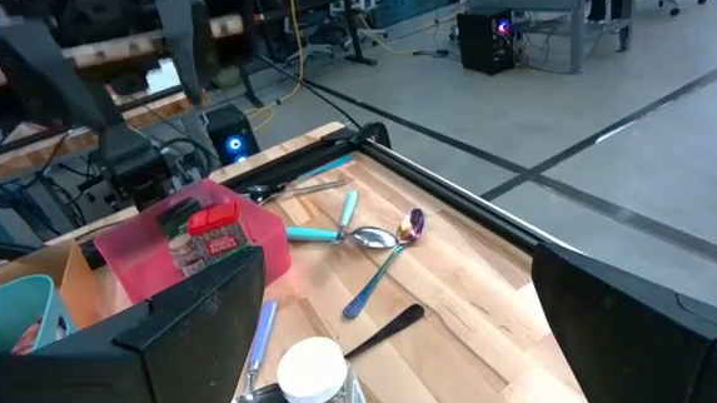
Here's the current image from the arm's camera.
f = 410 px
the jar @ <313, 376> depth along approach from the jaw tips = 11 centimetres
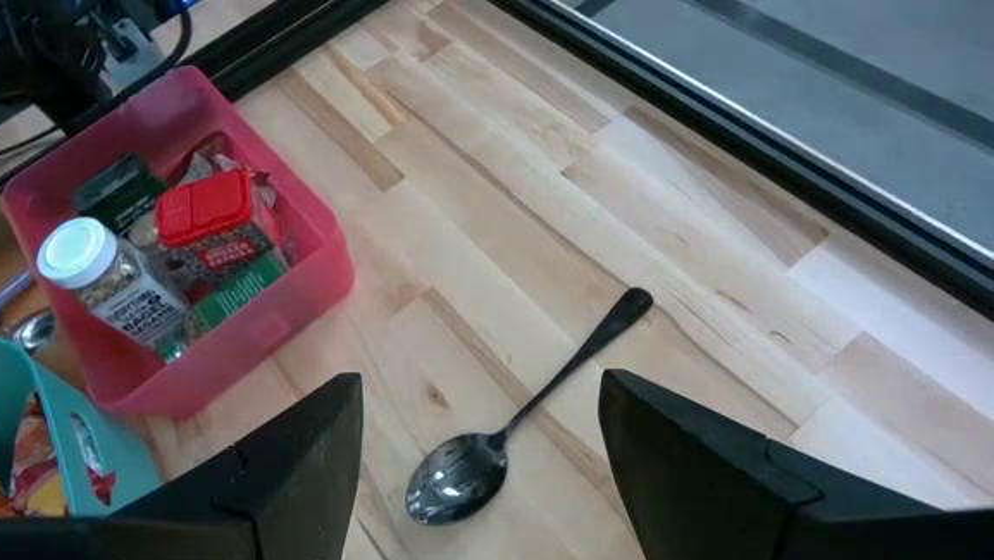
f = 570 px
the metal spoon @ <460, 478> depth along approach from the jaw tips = 18 centimetres
